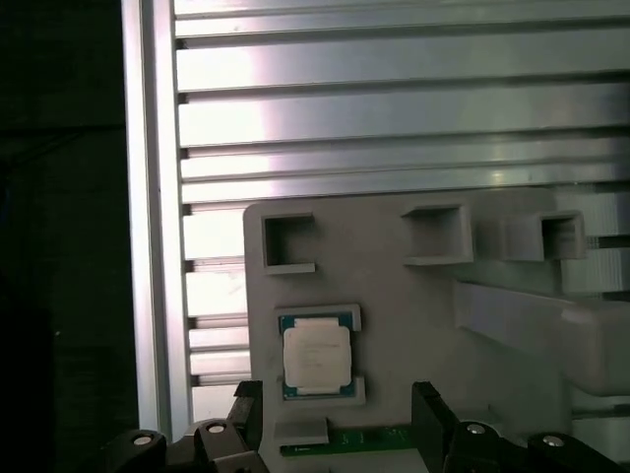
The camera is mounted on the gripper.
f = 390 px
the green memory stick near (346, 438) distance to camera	9.9 inches
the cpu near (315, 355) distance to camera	9.9 inches
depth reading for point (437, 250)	10.6 inches
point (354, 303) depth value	10.5 inches
